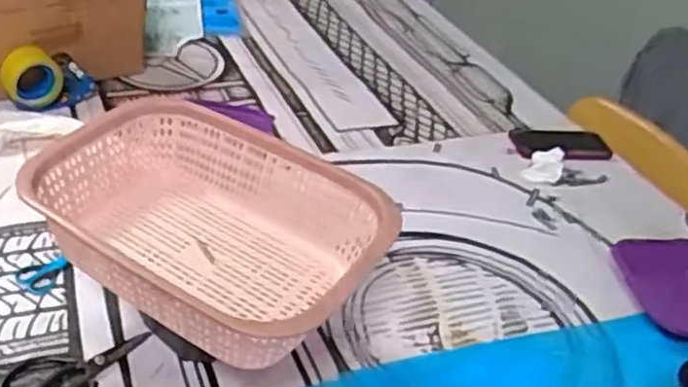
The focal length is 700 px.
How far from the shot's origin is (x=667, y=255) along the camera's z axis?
3.850 feet

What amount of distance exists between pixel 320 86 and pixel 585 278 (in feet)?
2.319

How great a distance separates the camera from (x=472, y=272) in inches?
41.94

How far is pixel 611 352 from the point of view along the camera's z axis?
0.984m

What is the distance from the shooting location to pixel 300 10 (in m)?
1.981

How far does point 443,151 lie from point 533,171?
15.9 centimetres

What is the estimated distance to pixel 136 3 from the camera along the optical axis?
53.12 inches

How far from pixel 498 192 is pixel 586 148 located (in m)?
0.264

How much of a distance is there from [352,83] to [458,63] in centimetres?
32.3

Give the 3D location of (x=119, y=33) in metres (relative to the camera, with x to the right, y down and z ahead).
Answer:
(-0.437, -0.314, 1.332)

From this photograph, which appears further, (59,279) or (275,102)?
(275,102)

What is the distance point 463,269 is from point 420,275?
7.0 cm

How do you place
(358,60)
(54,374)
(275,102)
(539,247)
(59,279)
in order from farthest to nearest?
1. (358,60)
2. (275,102)
3. (539,247)
4. (59,279)
5. (54,374)

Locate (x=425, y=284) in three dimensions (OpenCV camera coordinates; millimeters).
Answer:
(109, 128, 1020)

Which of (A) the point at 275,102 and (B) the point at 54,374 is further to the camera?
(A) the point at 275,102

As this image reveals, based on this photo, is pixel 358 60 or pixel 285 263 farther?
pixel 358 60

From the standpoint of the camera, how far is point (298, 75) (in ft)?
5.287

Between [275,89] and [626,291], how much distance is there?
30.76 inches

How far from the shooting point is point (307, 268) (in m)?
0.828

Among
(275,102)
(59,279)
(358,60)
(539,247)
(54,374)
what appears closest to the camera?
(54,374)

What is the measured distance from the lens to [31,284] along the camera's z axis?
0.877 m

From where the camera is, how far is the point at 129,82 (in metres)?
1.408

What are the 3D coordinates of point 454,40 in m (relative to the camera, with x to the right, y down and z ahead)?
(0.268, -0.386, 1.889)
